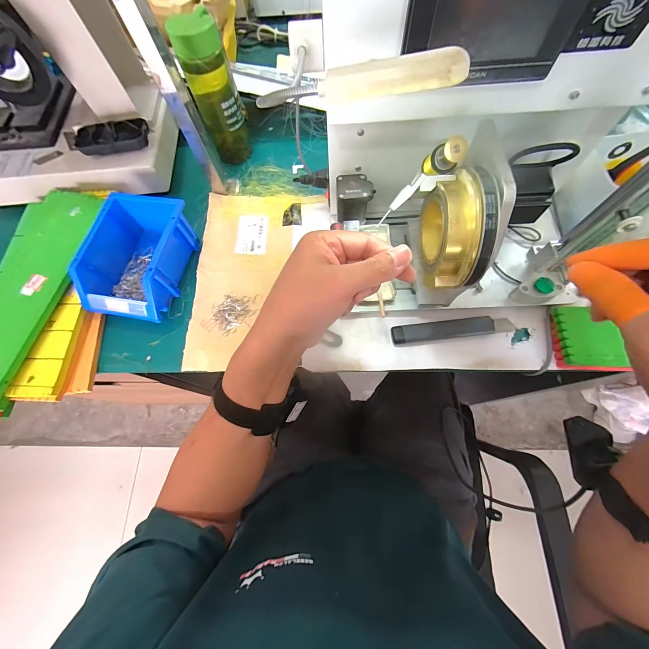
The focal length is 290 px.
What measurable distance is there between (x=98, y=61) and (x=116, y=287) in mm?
332

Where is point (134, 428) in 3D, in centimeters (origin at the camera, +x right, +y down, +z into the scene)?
(-75.3, 41.3, 114.8)

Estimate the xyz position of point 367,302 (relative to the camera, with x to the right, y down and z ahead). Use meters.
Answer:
(0.062, -0.032, 0.420)

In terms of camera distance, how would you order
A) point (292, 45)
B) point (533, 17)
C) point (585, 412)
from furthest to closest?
1. point (585, 412)
2. point (292, 45)
3. point (533, 17)

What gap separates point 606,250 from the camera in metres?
0.201

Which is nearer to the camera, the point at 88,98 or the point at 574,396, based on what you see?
the point at 88,98

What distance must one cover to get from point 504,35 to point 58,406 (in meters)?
1.672

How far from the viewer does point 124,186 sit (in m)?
0.499

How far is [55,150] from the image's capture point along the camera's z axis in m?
0.510

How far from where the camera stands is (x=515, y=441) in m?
1.022

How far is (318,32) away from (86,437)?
147.6cm

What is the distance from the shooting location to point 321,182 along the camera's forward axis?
0.473 m

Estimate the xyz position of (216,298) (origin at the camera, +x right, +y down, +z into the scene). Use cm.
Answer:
(-17.1, -4.2, 46.1)

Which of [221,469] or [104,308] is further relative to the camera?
[104,308]

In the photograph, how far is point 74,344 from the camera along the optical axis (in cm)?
42.7

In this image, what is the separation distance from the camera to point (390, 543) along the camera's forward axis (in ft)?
0.969

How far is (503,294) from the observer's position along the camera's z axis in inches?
16.49

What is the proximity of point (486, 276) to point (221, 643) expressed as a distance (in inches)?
18.83

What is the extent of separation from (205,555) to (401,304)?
361 millimetres

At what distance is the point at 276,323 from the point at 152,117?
1.724 feet

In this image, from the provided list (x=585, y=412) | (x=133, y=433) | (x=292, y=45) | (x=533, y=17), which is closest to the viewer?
(x=533, y=17)

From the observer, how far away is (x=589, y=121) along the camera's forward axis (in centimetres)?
34.2
